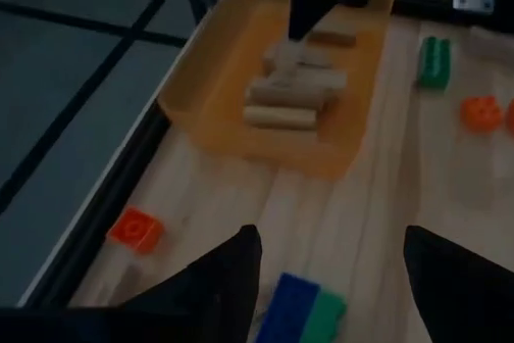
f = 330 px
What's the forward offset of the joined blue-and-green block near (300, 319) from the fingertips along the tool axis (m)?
0.099
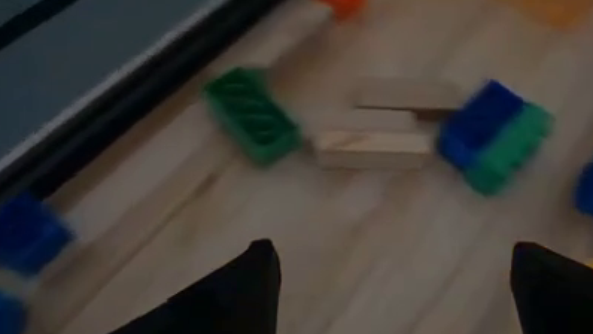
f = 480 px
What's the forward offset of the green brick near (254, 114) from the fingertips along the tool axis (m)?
0.205
